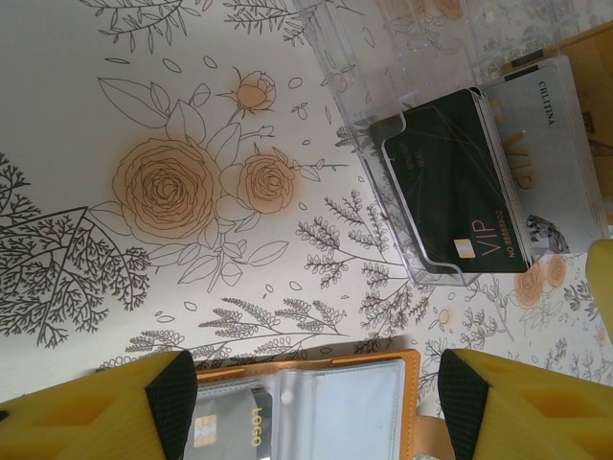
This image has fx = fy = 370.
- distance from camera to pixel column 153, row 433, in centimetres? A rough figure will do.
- Somewhere near 7 cm.
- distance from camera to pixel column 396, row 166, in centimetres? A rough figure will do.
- Somewhere near 18 cm.
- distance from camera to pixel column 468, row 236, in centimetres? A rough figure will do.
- Somewhere near 18 cm.
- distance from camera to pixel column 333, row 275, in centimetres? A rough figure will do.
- Somewhere near 18 cm.
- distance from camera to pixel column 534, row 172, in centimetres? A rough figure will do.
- Somewhere near 16 cm.
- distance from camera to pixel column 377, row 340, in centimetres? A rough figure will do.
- Somewhere near 20 cm.
